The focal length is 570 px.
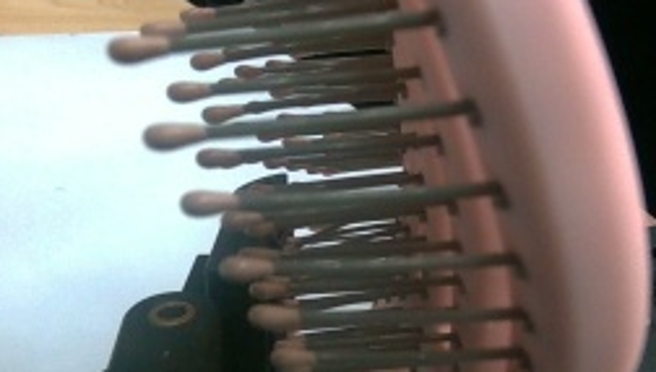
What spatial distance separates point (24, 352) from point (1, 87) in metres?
0.183

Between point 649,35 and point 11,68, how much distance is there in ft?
2.931

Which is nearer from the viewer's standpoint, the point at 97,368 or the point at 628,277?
the point at 628,277

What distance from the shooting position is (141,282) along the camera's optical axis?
26.3 cm

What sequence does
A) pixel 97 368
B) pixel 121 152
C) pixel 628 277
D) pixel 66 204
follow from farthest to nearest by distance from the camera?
pixel 121 152 → pixel 66 204 → pixel 97 368 → pixel 628 277

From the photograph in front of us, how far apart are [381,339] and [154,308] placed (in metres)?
0.030

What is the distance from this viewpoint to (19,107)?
1.044 ft

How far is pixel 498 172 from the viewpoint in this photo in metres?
0.053

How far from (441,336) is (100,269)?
22.6cm

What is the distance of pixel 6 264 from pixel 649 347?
0.802 ft

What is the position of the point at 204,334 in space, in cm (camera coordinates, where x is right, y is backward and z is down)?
(-1.5, -6.9, 1.9)

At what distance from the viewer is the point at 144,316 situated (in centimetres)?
7.3

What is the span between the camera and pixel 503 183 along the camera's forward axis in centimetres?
5.3

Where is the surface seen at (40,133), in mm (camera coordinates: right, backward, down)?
(-160, -310, -29)

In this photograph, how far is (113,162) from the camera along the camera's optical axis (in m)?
0.320

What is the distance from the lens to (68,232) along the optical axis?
10.46 inches

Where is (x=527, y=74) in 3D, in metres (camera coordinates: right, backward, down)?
(0.016, -0.047, -0.009)

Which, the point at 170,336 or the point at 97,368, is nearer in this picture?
the point at 170,336

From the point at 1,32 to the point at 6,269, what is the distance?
242 millimetres

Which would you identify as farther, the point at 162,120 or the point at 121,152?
the point at 162,120

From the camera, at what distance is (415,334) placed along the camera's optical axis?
2.79 inches

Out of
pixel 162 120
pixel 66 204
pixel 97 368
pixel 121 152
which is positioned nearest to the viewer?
pixel 97 368

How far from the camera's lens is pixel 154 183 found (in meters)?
0.322
